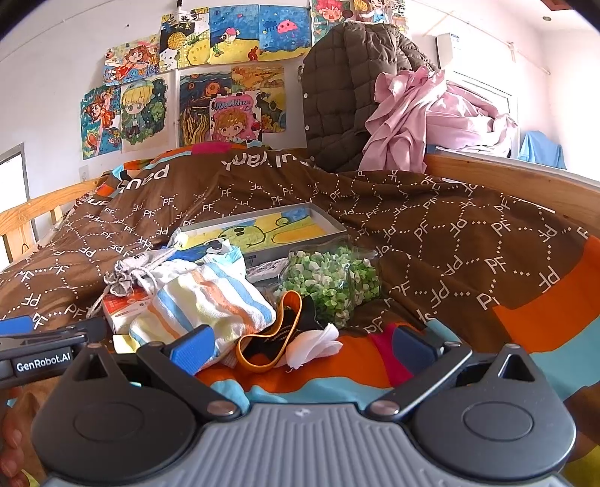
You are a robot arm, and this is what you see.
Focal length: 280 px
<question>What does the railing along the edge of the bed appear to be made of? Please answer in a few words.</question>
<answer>Light-coloured wood</answer>
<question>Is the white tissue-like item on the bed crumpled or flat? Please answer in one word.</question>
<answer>Crumpled</answer>
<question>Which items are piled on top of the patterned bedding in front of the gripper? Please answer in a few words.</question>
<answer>Striped cloth, bag of green pieces, framed picture, cords, crumpled tissue, orange-edged black item</answer>
<question>For this image, determine the depth of the shallow grey box near <330, 221>. (in m) No need to be exact. Just the number.</question>
<answer>0.60</answer>
<question>The crumpled white tissue near <315, 347> or the brown quilted jacket near <345, 101>: which one is farther away from the camera?</question>
<answer>brown quilted jacket</answer>
<question>Judging by depth only, is the orange-and-white carton near <123, 304> nearer to the viewer than the point at <206, 57>?</question>
<answer>yep</answer>
